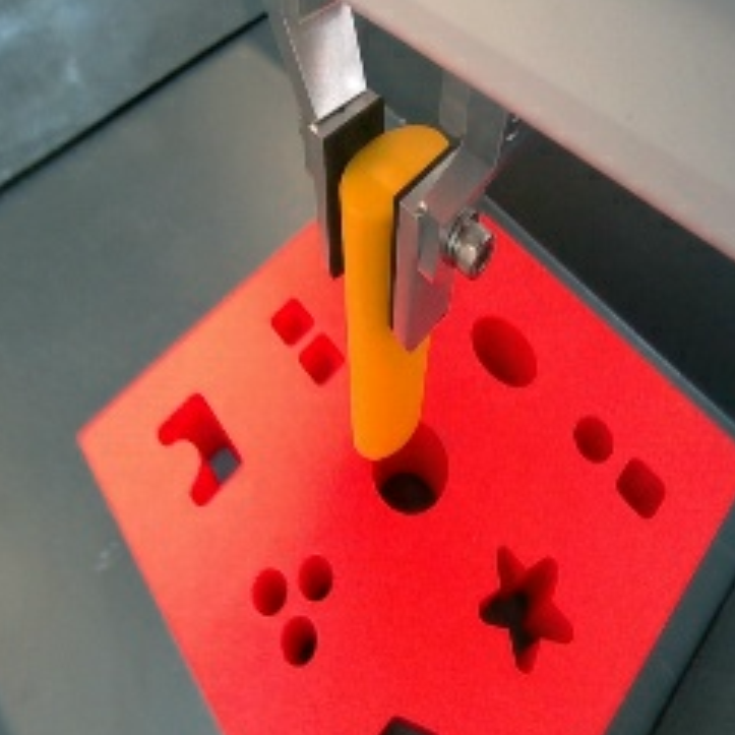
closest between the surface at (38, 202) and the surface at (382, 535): The surface at (382, 535).
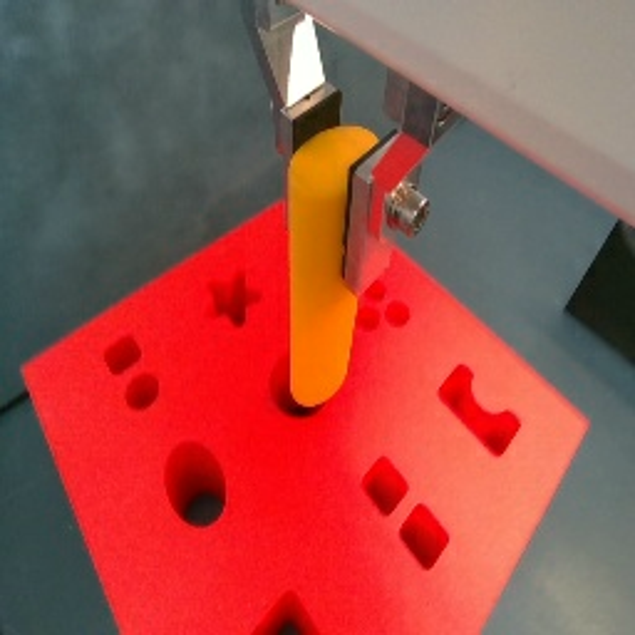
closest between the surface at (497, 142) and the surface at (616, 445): The surface at (616, 445).
